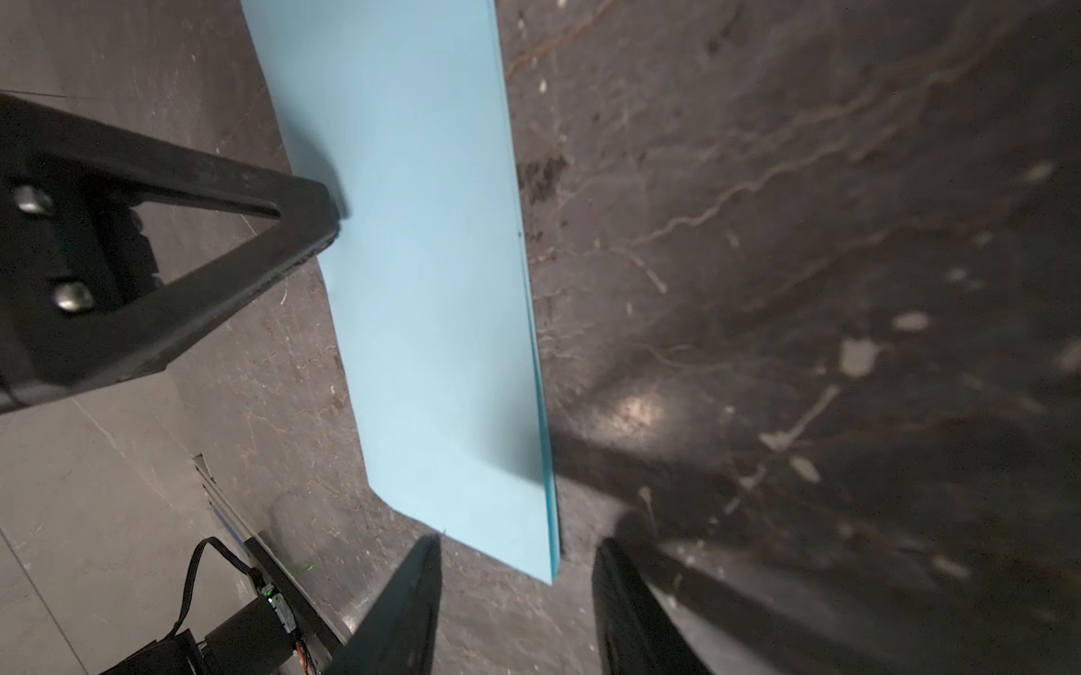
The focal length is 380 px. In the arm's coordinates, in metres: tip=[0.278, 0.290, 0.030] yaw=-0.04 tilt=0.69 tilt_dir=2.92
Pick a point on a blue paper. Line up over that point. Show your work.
Blue paper: at (384, 76)
Going straight down, the gripper lands at: (551, 511)
Offset right in the picture: about -0.053 m
Offset up in the picture: about 0.106 m
Picture right, in the arm's axes = (cos(yaw), sin(yaw)) = (cos(-0.04), sin(-0.04)) = (0.999, -0.040)
Picture up, in the arm's axes = (-sin(yaw), cos(yaw)) = (0.040, 0.999)
Move = offset right * picture right + offset up * picture up = -0.053 * (0.999, -0.040) + 0.106 * (0.040, 0.999) = (-0.049, 0.108) m
New position = tip + move = (0.278, 0.290) + (-0.049, 0.108) = (0.229, 0.398) m
Length of the move = sqrt((-0.049)^2 + 0.108^2) = 0.119 m
Already lined up (within 0.02 m)? 0.119 >= 0.02, so no
